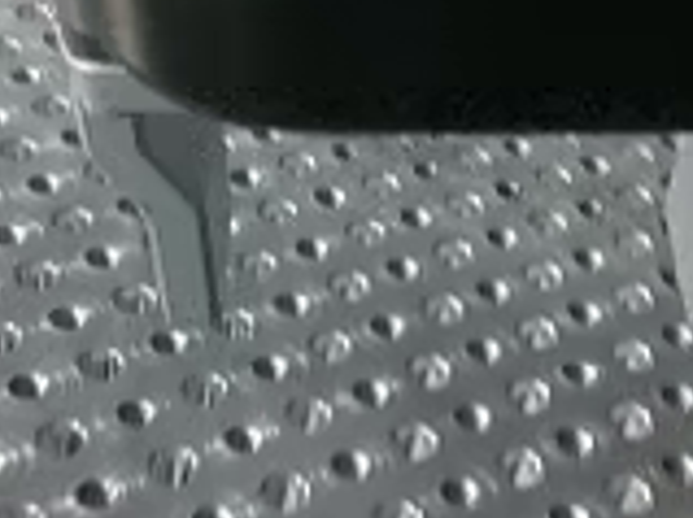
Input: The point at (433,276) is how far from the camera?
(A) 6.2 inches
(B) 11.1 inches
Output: B
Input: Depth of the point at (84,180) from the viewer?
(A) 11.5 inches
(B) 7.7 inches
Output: A
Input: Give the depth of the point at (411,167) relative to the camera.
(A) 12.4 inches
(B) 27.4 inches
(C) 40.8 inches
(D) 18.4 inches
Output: A
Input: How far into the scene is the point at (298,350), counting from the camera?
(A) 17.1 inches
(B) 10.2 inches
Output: B
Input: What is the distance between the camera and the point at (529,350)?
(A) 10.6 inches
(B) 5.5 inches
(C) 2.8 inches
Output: A
